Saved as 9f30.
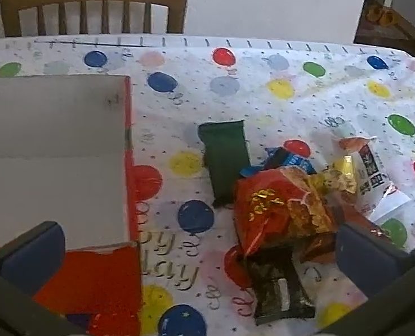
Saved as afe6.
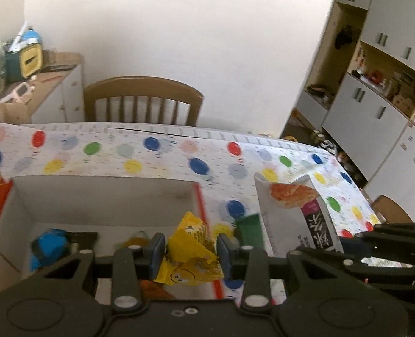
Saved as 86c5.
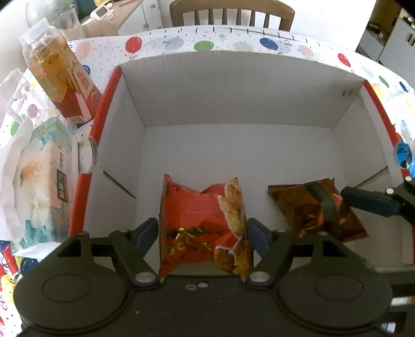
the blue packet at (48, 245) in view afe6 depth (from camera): 21.1cm
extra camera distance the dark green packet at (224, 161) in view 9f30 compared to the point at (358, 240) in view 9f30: 32.2cm
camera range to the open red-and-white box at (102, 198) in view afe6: 28.1cm
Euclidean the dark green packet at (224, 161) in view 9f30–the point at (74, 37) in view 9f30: 39.4cm
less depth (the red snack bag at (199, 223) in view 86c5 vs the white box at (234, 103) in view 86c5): the red snack bag
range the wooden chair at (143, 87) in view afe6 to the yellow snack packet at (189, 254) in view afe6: 74.7cm
